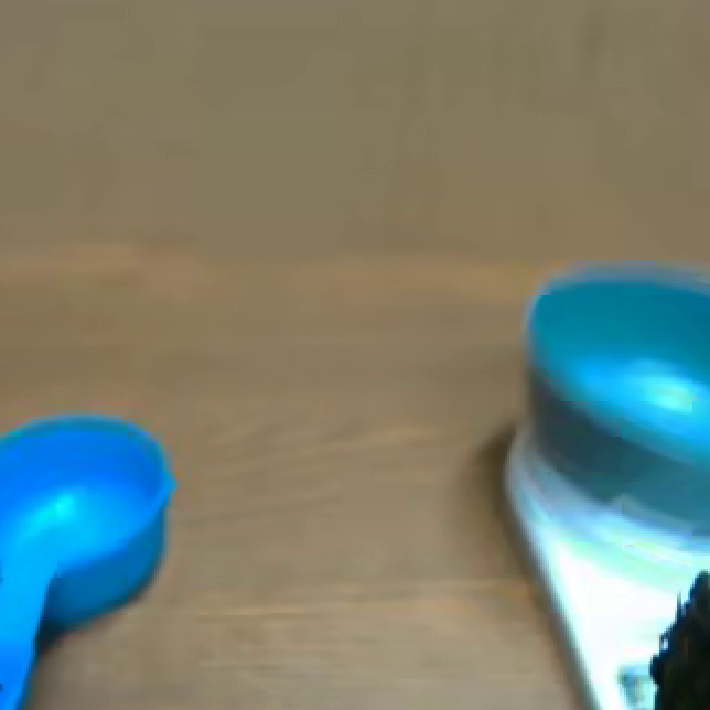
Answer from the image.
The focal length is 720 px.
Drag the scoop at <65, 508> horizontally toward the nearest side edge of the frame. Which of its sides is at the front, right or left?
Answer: Left
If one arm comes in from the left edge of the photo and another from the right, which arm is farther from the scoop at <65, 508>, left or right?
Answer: Right
